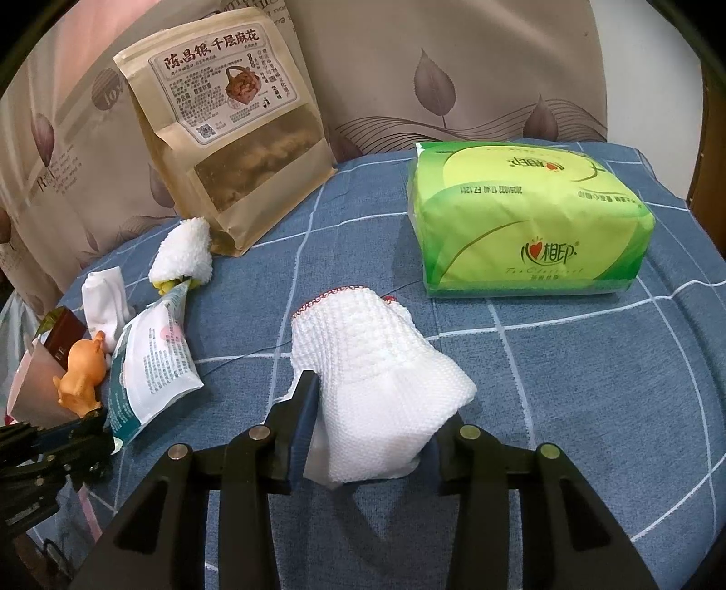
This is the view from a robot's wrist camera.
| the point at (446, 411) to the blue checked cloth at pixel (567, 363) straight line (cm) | 7.9 |
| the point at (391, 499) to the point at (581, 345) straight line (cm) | 11.9 |
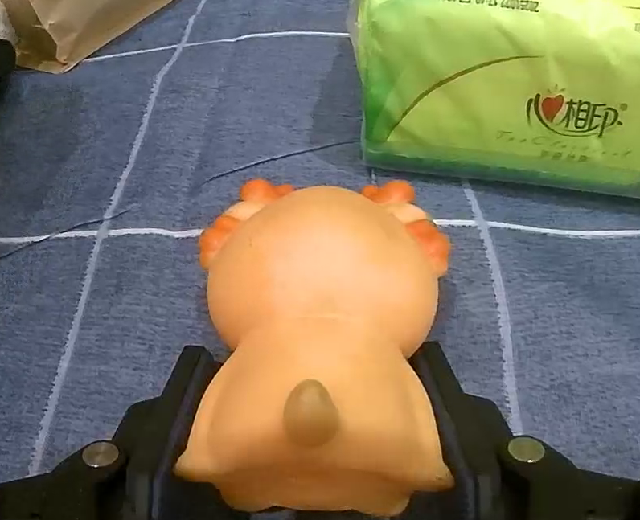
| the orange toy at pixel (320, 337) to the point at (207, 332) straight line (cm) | 5.4 |
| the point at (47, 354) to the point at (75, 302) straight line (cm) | 1.9 |
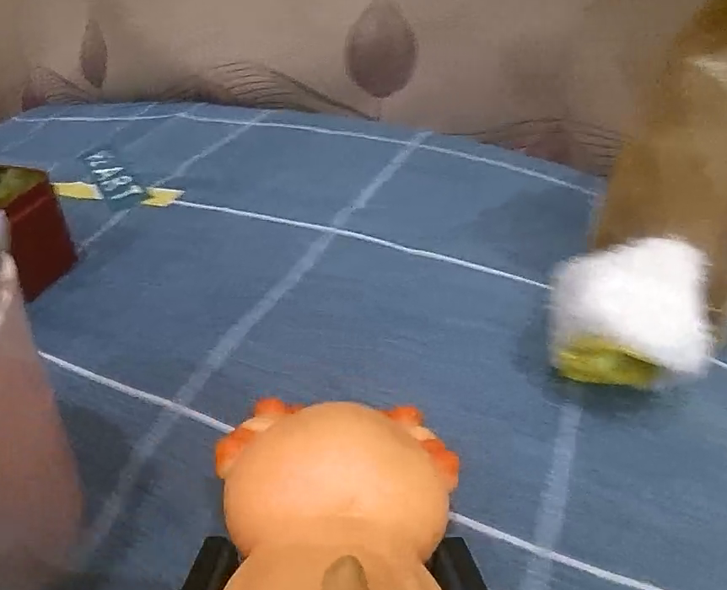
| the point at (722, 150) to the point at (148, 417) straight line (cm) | 23.1 |
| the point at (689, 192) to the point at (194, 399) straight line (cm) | 20.3 |
